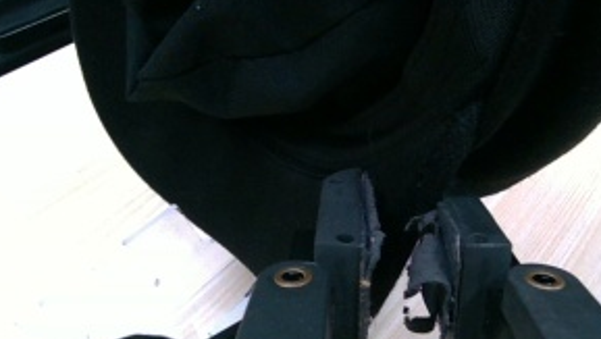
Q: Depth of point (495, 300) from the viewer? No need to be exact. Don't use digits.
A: eight centimetres
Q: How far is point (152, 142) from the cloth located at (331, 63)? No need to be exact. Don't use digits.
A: ten centimetres
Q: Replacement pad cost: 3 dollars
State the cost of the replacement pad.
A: 3 dollars
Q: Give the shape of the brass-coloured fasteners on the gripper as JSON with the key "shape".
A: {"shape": "round"}
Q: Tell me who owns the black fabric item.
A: The photo can't show who owns the black fabric item.
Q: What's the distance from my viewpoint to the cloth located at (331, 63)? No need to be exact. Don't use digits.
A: thirteen centimetres
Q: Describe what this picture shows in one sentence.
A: A dark gripper with worn, peeling pads on its fingers is positioned over a black fabric item lying on a light wood-grain surface.
